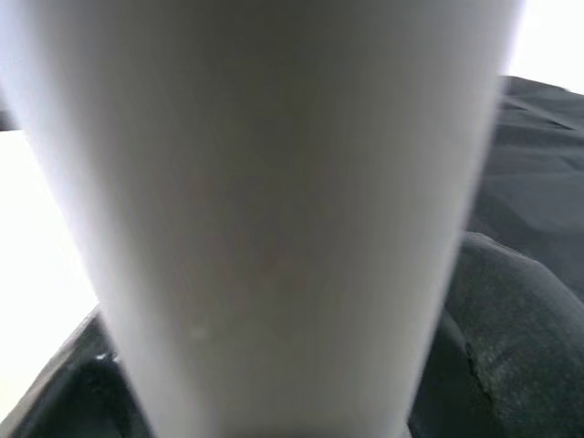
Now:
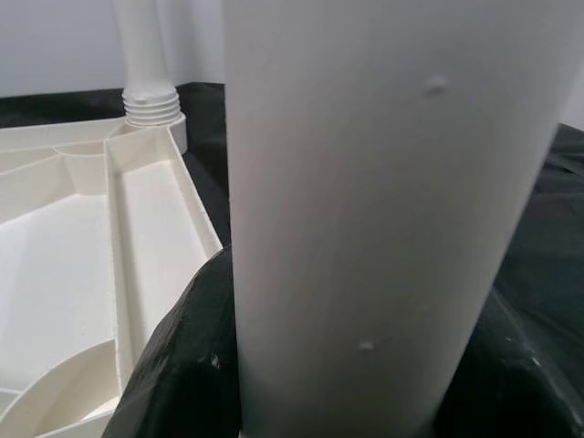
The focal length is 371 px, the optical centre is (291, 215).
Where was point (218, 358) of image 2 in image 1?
on the gripper
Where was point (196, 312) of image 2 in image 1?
on the gripper
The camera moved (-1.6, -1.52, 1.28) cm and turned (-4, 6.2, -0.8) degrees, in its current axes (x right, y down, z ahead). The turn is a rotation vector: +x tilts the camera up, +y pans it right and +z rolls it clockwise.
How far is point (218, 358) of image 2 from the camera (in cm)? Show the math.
Same point in image 1: it moves with the camera, so can't triangulate
Depth ≈ 5.5 cm
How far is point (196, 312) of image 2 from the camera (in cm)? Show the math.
Same point in image 1: it moves with the camera, so can't triangulate
Depth ≈ 6.0 cm
